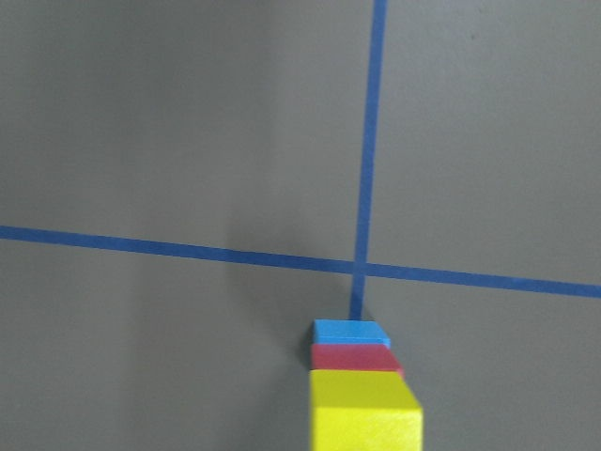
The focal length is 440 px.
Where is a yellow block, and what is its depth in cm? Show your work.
Location: (363, 411)
Edges: (311, 410), (422, 410)
Size in pixels = 422 - 311 = 111 px
True size ≈ 5.3 cm
Distance = focal length · true size / size in pixels = 440 · 5.3 / 111 = 21.0 cm
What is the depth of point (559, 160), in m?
0.345
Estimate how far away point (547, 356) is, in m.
0.352
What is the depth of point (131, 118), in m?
0.337
